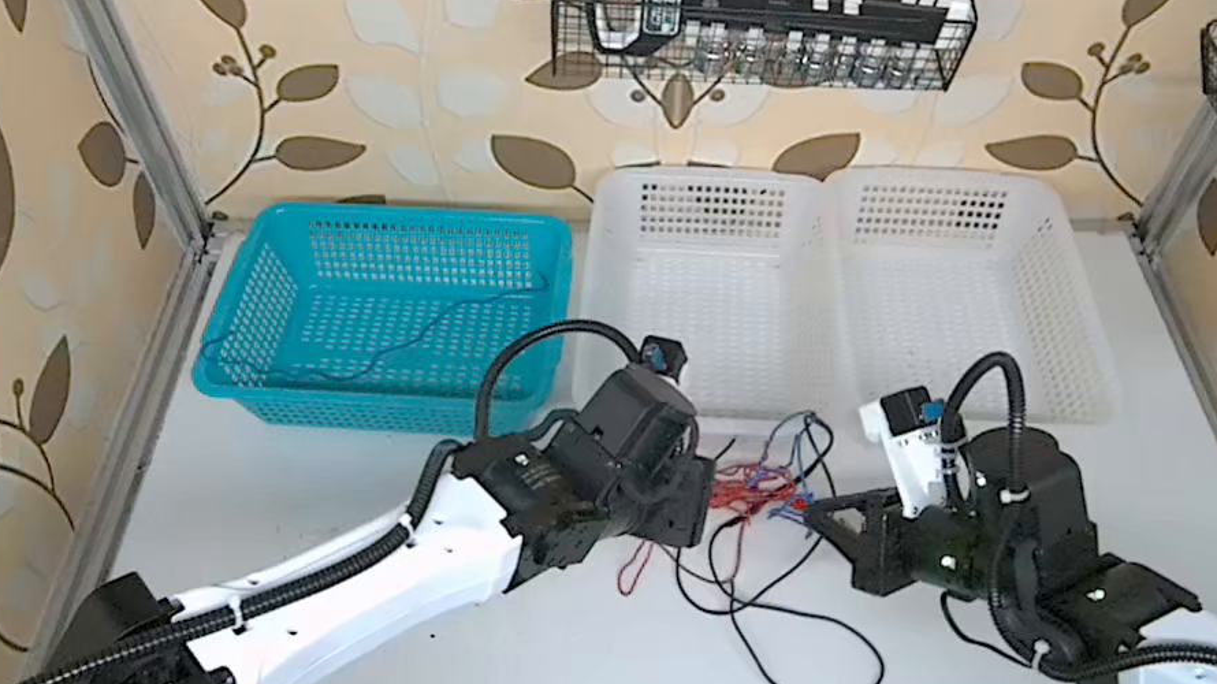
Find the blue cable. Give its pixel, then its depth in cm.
(451, 315), 114.3 cm
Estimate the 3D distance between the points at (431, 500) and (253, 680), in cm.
13.4
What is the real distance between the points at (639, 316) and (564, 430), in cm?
51.5
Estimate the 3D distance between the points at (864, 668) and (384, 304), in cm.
63.8
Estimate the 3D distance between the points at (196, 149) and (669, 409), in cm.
80.3
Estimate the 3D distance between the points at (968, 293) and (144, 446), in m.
0.923
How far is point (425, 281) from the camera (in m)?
1.147
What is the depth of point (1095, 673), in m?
0.581
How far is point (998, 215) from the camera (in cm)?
114.7
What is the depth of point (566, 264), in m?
1.054
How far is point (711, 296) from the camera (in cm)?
116.1
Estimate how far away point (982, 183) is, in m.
1.134
